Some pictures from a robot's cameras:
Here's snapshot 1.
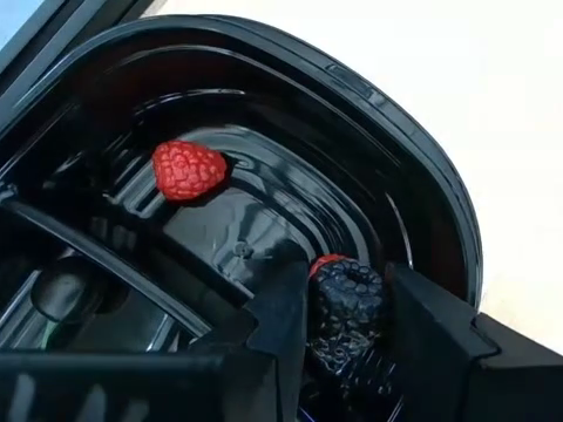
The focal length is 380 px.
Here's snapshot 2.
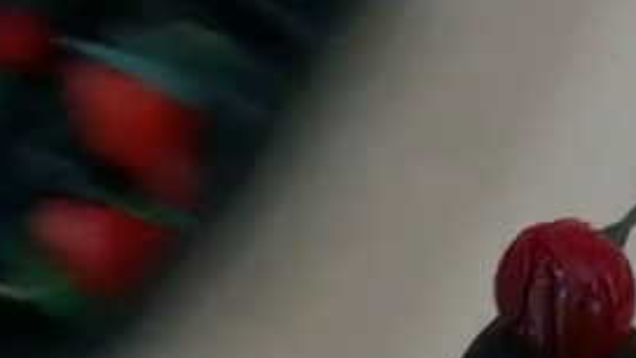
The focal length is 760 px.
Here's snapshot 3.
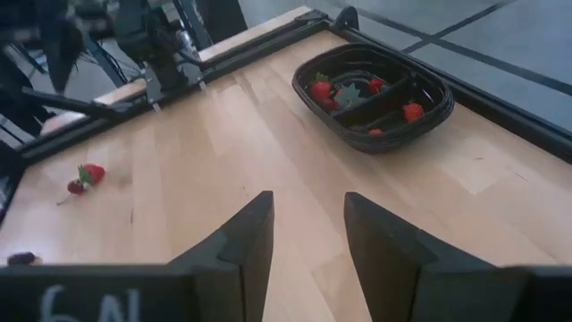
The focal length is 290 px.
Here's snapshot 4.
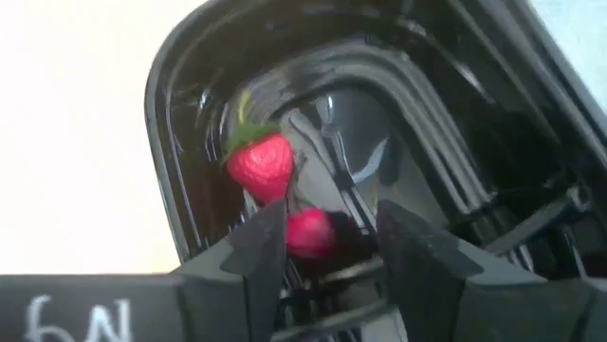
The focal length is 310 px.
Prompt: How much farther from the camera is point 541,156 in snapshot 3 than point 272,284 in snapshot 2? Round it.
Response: 2in

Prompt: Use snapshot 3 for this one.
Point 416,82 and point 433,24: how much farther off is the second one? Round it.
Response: 69in

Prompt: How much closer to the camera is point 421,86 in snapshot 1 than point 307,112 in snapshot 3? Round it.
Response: 12in

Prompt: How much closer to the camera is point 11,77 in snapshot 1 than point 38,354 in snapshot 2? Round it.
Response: 3in

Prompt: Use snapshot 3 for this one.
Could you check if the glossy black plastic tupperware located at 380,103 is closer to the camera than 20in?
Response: yes

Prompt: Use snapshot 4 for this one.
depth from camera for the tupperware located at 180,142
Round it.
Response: 5in

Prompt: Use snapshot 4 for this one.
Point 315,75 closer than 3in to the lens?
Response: no

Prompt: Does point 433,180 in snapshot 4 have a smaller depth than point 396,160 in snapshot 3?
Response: yes

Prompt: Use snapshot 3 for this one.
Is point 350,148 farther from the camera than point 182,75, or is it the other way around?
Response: point 182,75

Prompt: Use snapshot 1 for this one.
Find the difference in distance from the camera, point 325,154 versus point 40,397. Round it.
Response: 4in

